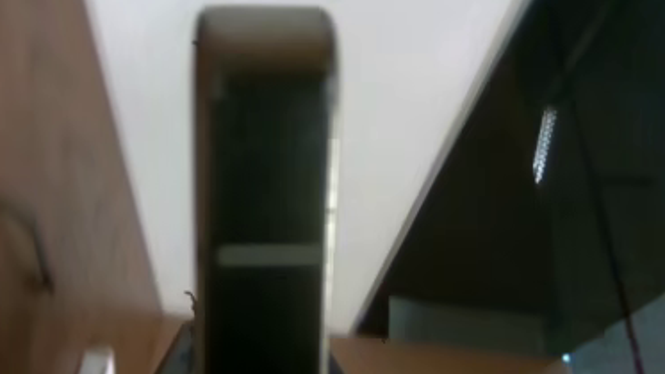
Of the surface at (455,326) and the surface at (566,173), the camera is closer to the surface at (566,173).
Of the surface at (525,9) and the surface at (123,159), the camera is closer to the surface at (525,9).
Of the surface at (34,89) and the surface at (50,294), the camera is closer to the surface at (34,89).
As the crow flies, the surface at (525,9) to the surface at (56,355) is 53 centimetres.
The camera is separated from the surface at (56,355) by 54 centimetres.
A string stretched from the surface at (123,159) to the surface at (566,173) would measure 55 centimetres.
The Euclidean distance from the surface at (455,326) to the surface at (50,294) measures 83 centimetres.
